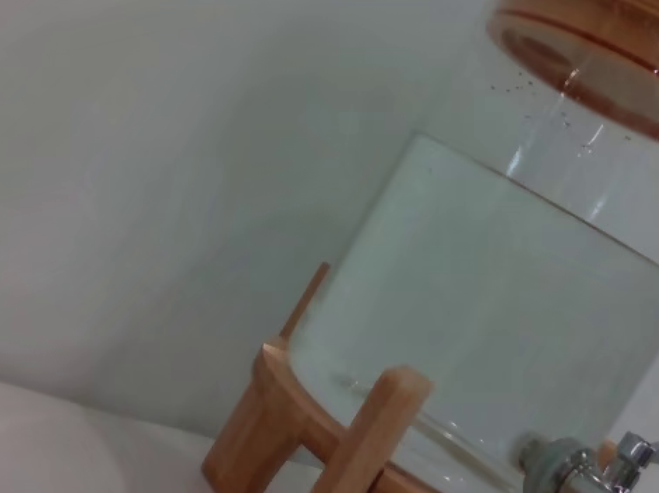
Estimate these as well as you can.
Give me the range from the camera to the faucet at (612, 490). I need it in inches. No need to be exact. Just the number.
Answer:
13
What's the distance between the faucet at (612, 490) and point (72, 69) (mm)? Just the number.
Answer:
309
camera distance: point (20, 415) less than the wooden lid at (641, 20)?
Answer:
nope
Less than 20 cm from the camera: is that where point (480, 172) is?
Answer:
nope
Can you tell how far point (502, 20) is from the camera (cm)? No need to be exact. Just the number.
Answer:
36
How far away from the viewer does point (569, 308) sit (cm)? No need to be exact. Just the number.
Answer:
34
